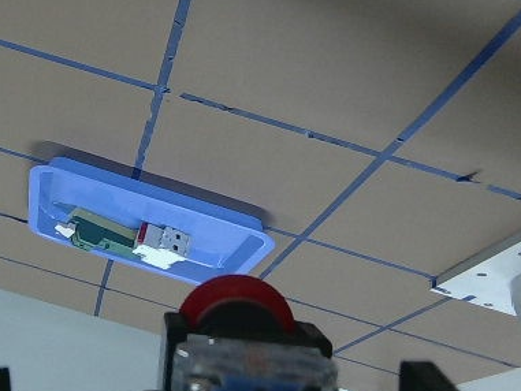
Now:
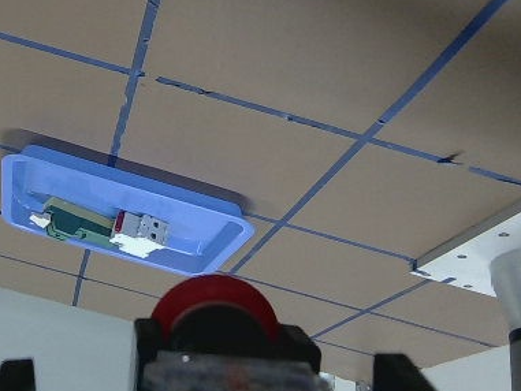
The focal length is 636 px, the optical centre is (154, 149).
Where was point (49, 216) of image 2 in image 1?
[74, 226]
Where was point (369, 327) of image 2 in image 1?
[390, 344]
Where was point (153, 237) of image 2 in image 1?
[175, 249]
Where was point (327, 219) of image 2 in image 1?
[347, 235]
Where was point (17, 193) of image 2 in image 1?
[43, 203]
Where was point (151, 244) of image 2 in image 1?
[172, 255]
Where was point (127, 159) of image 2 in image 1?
[151, 172]
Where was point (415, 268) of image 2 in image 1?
[435, 285]
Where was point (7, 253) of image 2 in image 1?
[32, 262]
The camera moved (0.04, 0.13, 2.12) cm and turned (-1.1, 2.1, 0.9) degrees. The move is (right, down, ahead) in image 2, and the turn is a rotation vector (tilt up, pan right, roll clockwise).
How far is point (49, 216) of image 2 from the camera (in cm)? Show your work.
Match in image 1: (74, 226)
Lens distortion: small
With the camera's turn undone = (74, 226) rotated by (1.1, -2.1, -0.9) degrees = (52, 215)
Parallax in x = 52 - 49 = 3 px, too small to triangulate
Estimated depth ≈ 92.4 cm
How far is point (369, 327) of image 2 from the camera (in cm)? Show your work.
Match in image 1: (390, 344)
Lens distortion: small
With the camera's turn undone = (390, 344) rotated by (1.1, -2.1, -0.9) degrees = (365, 325)
Parallax in x = 365 - 369 = -4 px, too small to triangulate
Estimated depth ≈ 113.9 cm
